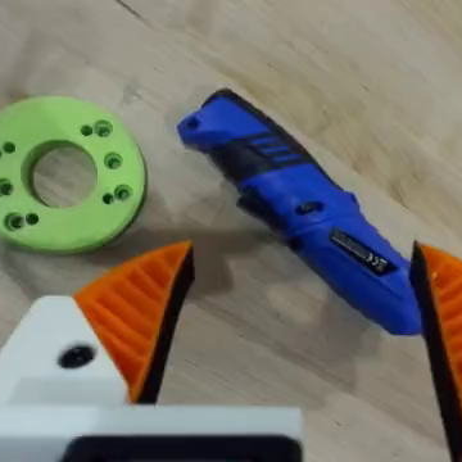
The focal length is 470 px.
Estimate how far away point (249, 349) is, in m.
0.29
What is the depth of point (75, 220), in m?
0.25
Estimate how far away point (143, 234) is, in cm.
27.8
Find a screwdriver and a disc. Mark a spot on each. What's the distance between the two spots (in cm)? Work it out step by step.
Screwdriver: at (307, 225), depth ≈ 25.1 cm
Disc: at (58, 173), depth ≈ 26.1 cm
Offset across the image ≈ 14.1 cm
Depth offset = 26.1 - 25.1 = 1.0 cm
Distance = √(offset across the image² + depth offset²) = √(14.1² + 1.0²) = 14.1 cm
